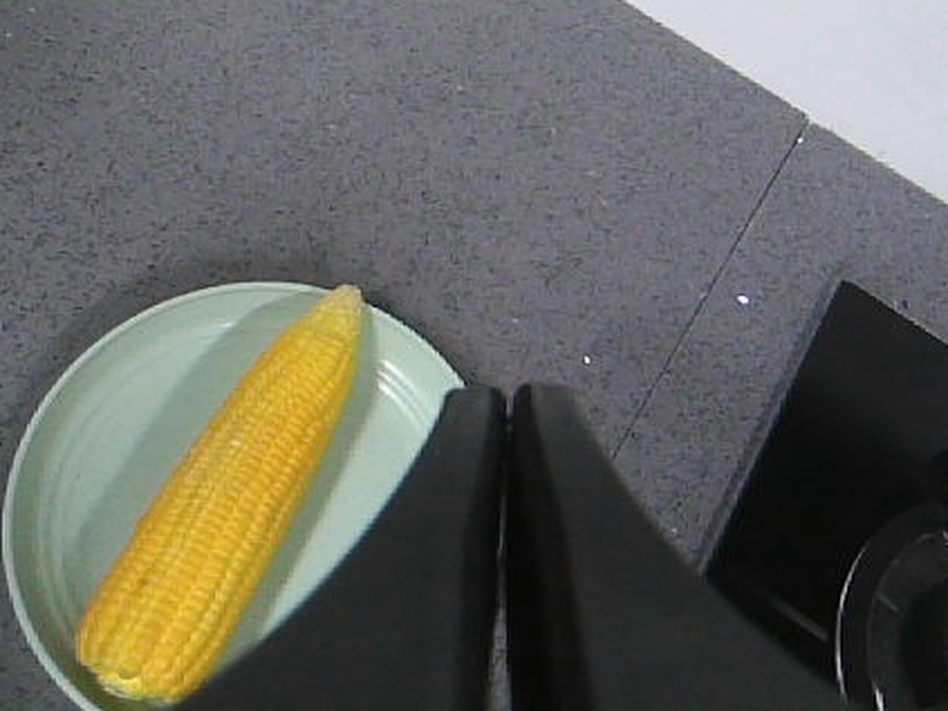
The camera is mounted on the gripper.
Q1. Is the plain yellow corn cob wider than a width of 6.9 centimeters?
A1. no

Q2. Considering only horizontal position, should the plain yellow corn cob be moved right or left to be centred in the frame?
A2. right

